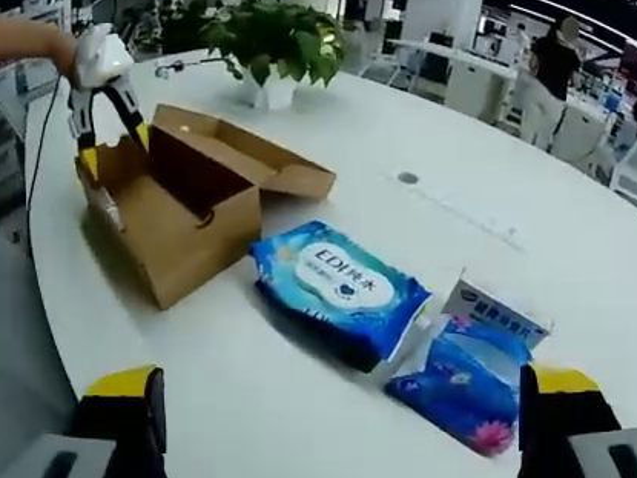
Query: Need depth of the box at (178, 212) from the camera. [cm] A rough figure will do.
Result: About 45 cm.
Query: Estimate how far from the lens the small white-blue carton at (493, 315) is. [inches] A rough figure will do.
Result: About 12 in.
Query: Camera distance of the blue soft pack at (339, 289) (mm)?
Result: About 310 mm.
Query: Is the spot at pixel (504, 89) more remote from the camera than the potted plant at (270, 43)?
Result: Yes.
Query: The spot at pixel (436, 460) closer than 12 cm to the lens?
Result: No.
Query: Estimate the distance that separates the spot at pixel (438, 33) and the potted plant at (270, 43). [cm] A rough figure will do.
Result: About 507 cm.
